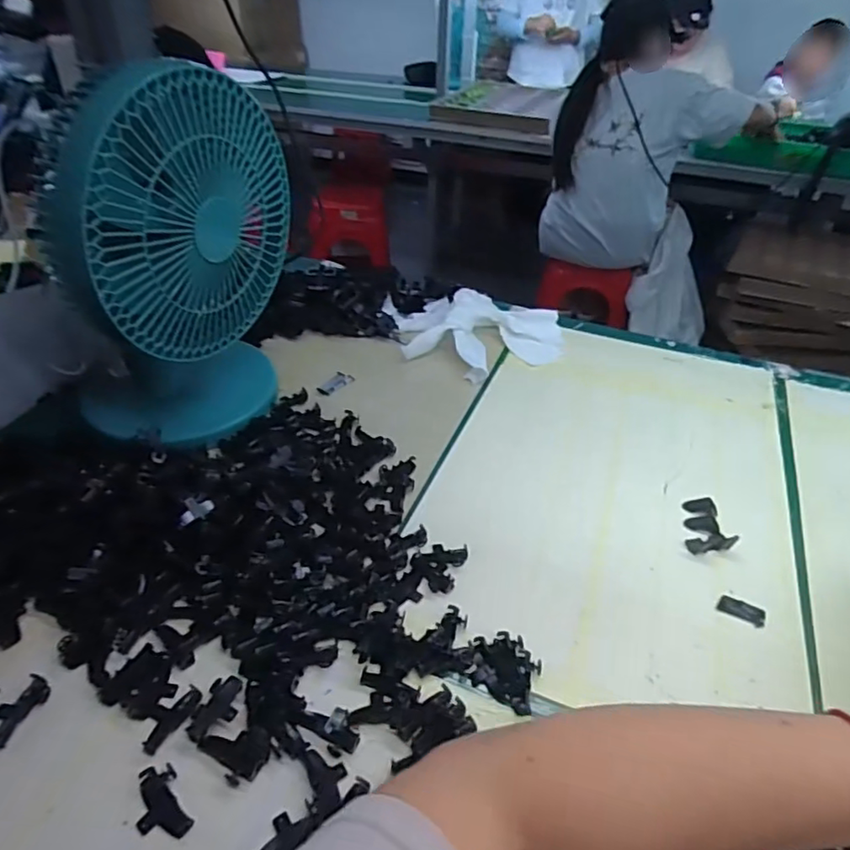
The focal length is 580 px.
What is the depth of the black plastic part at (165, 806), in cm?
32.8
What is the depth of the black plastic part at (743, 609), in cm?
45.1
